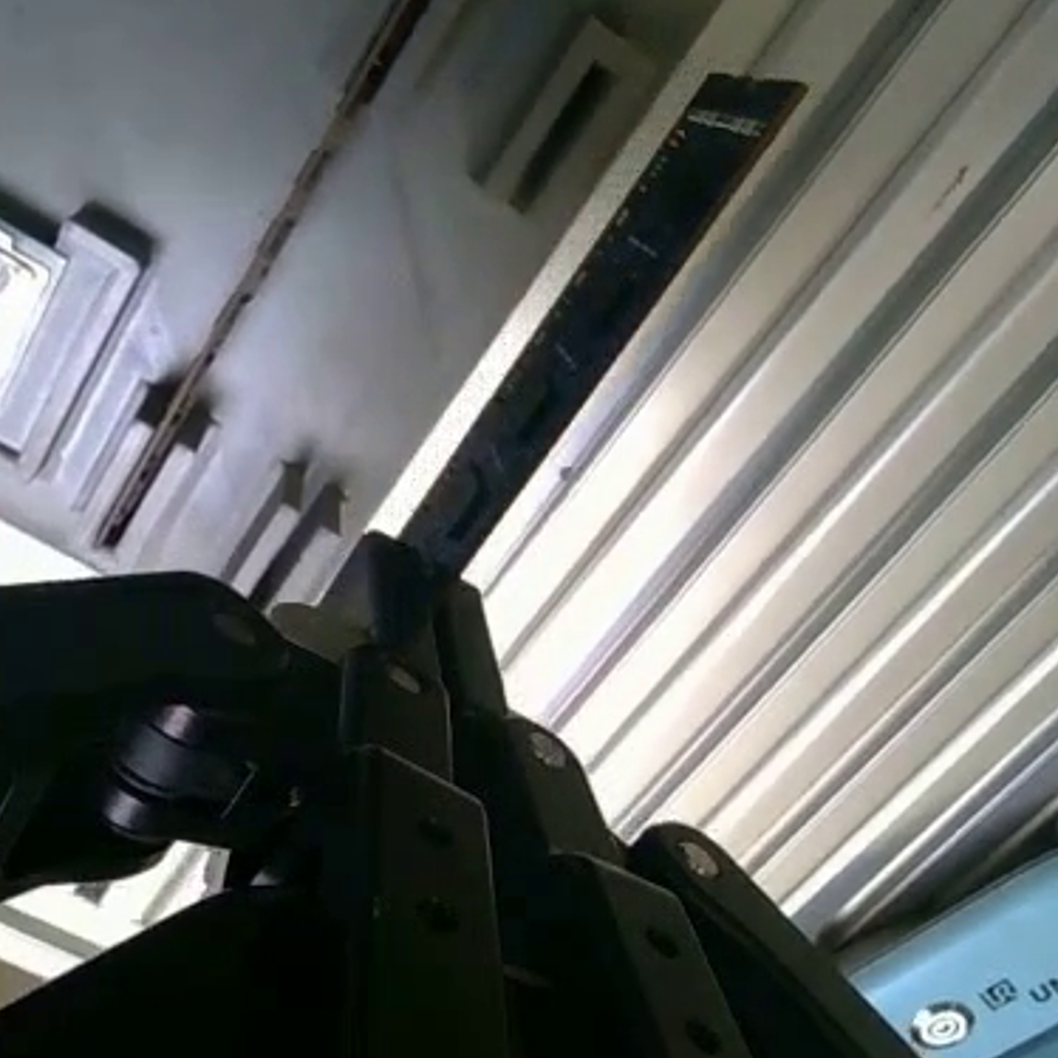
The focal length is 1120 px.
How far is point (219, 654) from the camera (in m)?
0.11
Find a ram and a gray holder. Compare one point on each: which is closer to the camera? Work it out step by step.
Ram: at (598, 312), depth ~ 14.5 cm
Gray holder: at (91, 326), depth ~ 23.6 cm
Depths: 14.5 < 23.6
Answer: ram
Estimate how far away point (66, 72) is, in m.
0.22
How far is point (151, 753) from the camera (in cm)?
10.4
